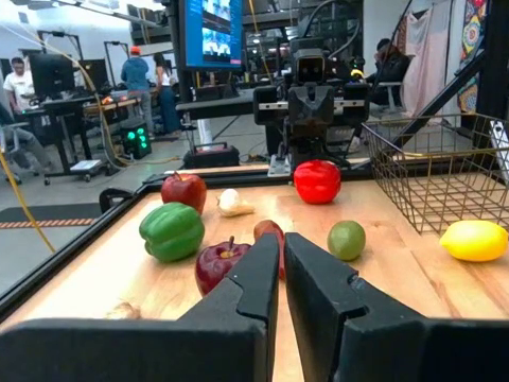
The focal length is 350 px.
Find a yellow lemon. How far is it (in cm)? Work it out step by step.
Pixel: (474, 240)
Edges: (474, 221), (474, 261)
Size in pixels = 261 - 221 = 40 px
True size ≈ 4.8 cm
Distance from the camera = focal length · true size / size in pixels = 350 · 4.8 / 40 = 42.0 cm
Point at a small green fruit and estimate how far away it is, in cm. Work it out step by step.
Pixel: (345, 238)
Edges: (328, 240), (365, 240)
Size in pixels = 365 - 328 = 37 px
True size ≈ 4.8 cm
Distance from the camera = focal length · true size / size in pixels = 350 · 4.8 / 37 = 45.4 cm
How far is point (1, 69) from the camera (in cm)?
480.0
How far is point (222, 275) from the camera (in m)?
0.327
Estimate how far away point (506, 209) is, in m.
0.515
